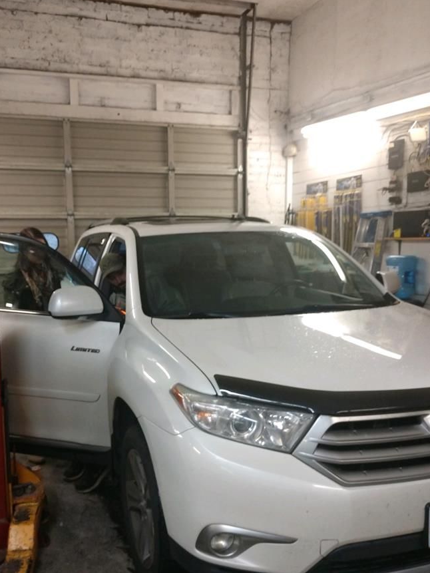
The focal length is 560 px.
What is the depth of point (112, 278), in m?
3.22
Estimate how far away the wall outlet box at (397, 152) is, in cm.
637.9
